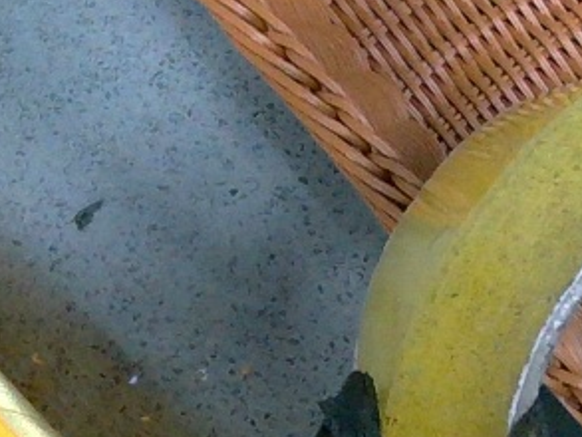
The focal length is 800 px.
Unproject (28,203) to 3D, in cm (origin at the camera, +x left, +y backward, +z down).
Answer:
(9.1, -28.8, -0.5)

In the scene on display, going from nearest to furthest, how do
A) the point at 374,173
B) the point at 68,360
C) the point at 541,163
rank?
1. the point at 541,163
2. the point at 374,173
3. the point at 68,360

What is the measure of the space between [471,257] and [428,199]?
26 millimetres

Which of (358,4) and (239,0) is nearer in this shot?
(239,0)

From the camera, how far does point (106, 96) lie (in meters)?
0.295

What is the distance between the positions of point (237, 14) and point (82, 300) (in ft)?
0.374

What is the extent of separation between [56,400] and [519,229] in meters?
0.218

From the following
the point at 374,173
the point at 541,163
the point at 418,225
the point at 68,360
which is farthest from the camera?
the point at 68,360

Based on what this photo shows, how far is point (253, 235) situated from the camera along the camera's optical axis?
0.901 ft

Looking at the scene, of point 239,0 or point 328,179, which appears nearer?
point 239,0

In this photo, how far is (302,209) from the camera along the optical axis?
0.275m

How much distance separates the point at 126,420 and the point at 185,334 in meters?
0.034

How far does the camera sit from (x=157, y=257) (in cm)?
27.7

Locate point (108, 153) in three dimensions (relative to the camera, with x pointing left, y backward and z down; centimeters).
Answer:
(6.4, -28.9, -2.3)

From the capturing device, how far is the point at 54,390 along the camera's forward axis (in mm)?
270

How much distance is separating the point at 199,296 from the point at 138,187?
0.149 ft

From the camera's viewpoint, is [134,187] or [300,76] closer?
[300,76]

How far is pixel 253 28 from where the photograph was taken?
0.732 ft

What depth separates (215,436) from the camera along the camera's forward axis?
10.21 inches

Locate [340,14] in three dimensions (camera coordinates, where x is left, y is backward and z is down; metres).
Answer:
(-0.018, -0.277, -0.070)

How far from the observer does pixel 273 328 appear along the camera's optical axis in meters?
0.266

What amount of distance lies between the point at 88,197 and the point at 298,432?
0.361 ft

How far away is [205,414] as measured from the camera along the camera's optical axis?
26.2 cm
